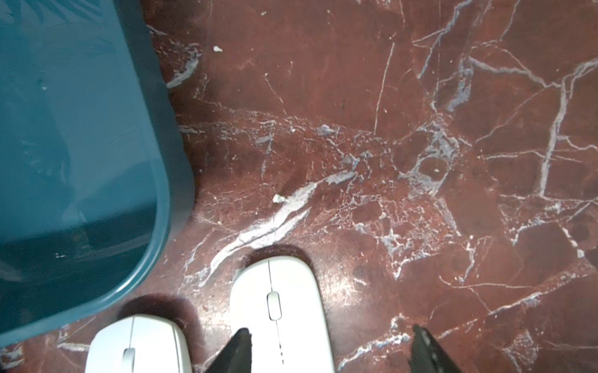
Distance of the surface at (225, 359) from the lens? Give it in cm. That's 8.1 cm.
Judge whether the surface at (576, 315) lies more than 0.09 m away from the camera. yes
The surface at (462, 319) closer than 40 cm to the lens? yes
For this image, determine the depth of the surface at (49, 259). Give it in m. Approximately 0.201 m.
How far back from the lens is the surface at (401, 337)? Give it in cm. 20.1 cm, roughly.
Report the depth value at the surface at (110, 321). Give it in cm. Looks like 20.7 cm.
